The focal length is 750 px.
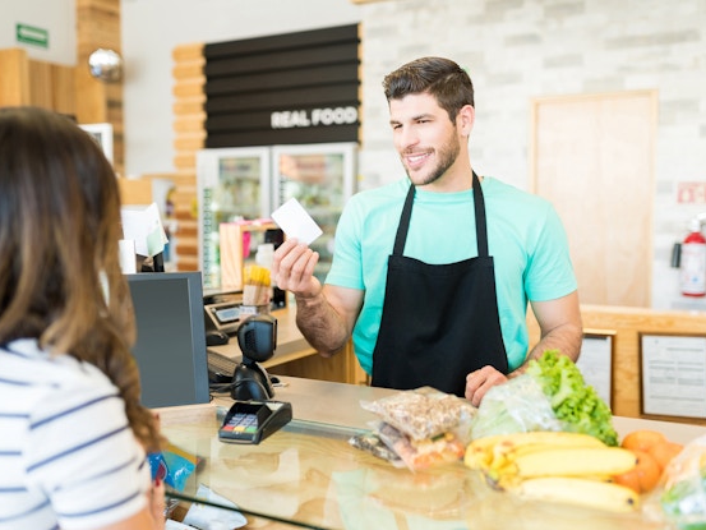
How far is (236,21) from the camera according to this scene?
672 centimetres

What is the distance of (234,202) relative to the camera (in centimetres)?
647

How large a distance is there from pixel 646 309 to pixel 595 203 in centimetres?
93

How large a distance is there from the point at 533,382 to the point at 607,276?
152 inches

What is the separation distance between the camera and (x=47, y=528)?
823 mm

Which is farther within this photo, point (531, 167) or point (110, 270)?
point (531, 167)

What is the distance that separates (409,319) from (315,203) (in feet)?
12.8

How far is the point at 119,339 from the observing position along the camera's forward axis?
35.1 inches

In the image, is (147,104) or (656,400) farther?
(147,104)

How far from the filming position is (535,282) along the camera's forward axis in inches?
88.7

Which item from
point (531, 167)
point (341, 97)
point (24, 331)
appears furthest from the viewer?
point (341, 97)

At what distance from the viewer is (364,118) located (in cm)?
561

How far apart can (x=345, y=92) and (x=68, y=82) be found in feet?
9.73

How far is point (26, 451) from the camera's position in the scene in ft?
2.46

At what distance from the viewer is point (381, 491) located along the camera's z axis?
1233 millimetres

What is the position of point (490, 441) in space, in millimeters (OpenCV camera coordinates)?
(220, 281, 1195)

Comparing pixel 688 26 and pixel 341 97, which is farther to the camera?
pixel 341 97

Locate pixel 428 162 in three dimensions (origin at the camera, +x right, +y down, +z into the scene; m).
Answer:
(0.23, -0.31, 2.25)

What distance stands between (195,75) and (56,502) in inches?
261

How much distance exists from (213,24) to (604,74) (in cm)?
368

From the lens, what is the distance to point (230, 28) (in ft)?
22.2

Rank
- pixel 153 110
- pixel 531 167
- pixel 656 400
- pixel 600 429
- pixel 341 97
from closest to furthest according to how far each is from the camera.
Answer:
pixel 600 429, pixel 656 400, pixel 531 167, pixel 341 97, pixel 153 110

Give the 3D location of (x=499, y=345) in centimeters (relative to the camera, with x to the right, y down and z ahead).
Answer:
(42, 23, 215)
